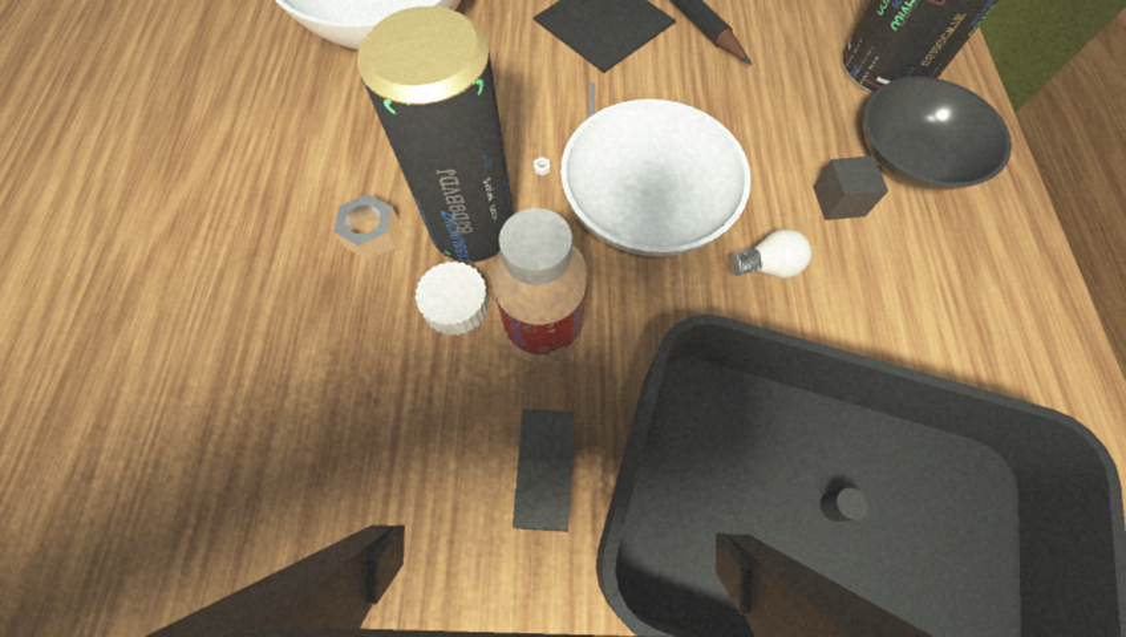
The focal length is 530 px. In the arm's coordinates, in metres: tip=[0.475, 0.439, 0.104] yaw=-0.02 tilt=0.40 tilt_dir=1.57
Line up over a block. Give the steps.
Block: pixel (543, 470)
Where the gripper would land: (562, 548)
Error right in the image ≈ -0.010 m
Error up in the image ≈ 0.034 m
Image right, in the arm's axes = (cos(yaw), sin(yaw)) = (cos(-0.02), sin(-0.02)) = (1.000, -0.020)
Image up, in the arm's axes = (-sin(yaw), cos(yaw)) = (0.020, 1.000)
Move = error right × image right + error up × image up = -0.010 × (1.000, -0.020) + 0.034 × (0.020, 1.000) = (-0.009, 0.034) m
Goal = tip + move = (0.475, 0.439) + (-0.009, 0.034) = (0.466, 0.473) m
Length of the move = √((-0.009)² + 0.034²) = 0.035 m
Lined up before the move (within 0.02 m)? 0.035 ≥ 0.02, so no
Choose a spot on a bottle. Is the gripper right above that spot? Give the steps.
Bottle: pixel (539, 285)
Where the gripper would land: (562, 548)
Error right in the image ≈ -0.011 m
Error up in the image ≈ 0.102 m
Image right, in the arm's axes = (cos(yaw), sin(yaw)) = (cos(-0.02), sin(-0.02)) = (1.000, -0.020)
Image up, in the arm's axes = (-sin(yaw), cos(yaw)) = (0.020, 1.000)
Move = error right × image right + error up × image up = -0.011 × (1.000, -0.020) + 0.102 × (0.020, 1.000) = (-0.009, 0.102) m
Goal = tip + move = (0.475, 0.439) + (-0.009, 0.102) = (0.466, 0.541) m
Length of the move = √((-0.009)² + 0.102²) = 0.102 m
Lined up (within 0.02 m)? 0.102 ≥ 0.02, so no
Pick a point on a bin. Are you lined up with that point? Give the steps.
Bin: pixel (926, 465)
Where the gripper would land: (562, 548)
Error right in the image ≈ 0.186 m
Error up in the image ≈ 0.043 m
Image right, in the arm's axes = (cos(yaw), sin(yaw)) = (cos(-0.02), sin(-0.02)) = (1.000, -0.020)
Image up, in the arm's axes = (-sin(yaw), cos(yaw)) = (0.020, 1.000)
Move = error right × image right + error up × image up = 0.186 × (1.000, -0.020) + 0.043 × (0.020, 1.000) = (0.187, 0.039) m
Goal = tip + move = (0.475, 0.439) + (0.187, 0.039) = (0.662, 0.478) m
Length of the move = √(0.187² + 0.039²) = 0.191 m
Lined up (within 0.02 m)? 0.191 ≥ 0.02, so no
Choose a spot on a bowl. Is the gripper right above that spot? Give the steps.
Bowl: pixel (655, 177)
Where the gripper would land: (562, 548)
Error right in the image ≈ 0.056 m
Error up in the image ≈ 0.222 m
Image right, in the arm's axes = (cos(yaw), sin(yaw)) = (cos(-0.02), sin(-0.02)) = (1.000, -0.020)
Image up, in the arm's axes = (-sin(yaw), cos(yaw)) = (0.020, 1.000)
Move = error right × image right + error up × image up = 0.056 × (1.000, -0.020) + 0.222 × (0.020, 1.000) = (0.060, 0.221) m
Goal = tip + move = (0.475, 0.439) + (0.060, 0.221) = (0.535, 0.660) m
Length of the move = √(0.060² + 0.221²) = 0.229 m
Lined up (within 0.02 m)? 0.229 ≥ 0.02, so no
